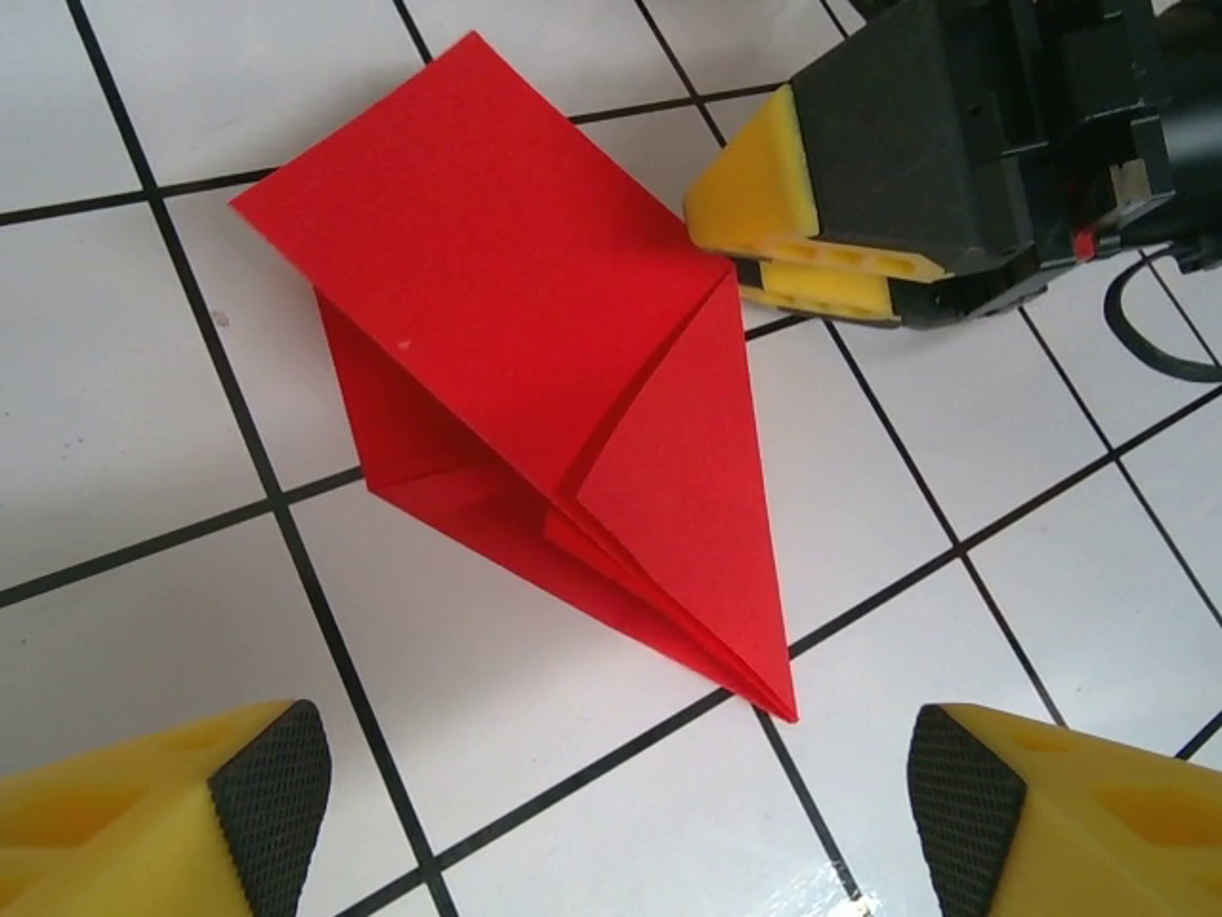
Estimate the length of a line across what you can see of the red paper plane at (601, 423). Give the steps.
Physical size ≈ 17.0 cm
Endpoints: (304, 154), (776, 582)
Apparent size = √((776 - 304)² + (582 - 154)²) = 637 px
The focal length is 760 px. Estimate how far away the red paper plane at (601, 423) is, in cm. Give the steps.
Depth = focal length · physical size / apparent size = 760 · 17.0 / 637 = 20.3 cm
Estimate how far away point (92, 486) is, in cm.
18.6
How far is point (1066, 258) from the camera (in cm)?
17.5
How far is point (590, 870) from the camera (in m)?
0.19
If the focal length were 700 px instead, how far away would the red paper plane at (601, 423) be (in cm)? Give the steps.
Depth = focal length · physical size / apparent size = 700 · 17.0 / 637 = 18.7 cm
